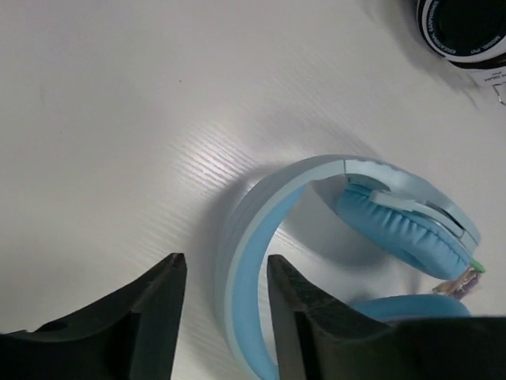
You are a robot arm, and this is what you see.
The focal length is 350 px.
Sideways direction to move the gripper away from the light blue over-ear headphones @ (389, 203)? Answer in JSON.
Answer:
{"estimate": "left"}
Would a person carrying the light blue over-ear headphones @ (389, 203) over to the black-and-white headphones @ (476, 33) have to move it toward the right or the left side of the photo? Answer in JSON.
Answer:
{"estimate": "right"}
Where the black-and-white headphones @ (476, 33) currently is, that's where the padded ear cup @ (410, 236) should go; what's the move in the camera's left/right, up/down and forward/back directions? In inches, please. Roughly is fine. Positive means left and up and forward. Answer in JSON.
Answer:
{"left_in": -3, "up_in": 7, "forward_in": 2}
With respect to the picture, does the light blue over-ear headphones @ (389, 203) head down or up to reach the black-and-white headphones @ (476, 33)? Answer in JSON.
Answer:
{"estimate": "up"}
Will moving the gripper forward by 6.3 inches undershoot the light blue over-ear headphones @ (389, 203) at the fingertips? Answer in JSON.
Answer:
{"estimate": false}
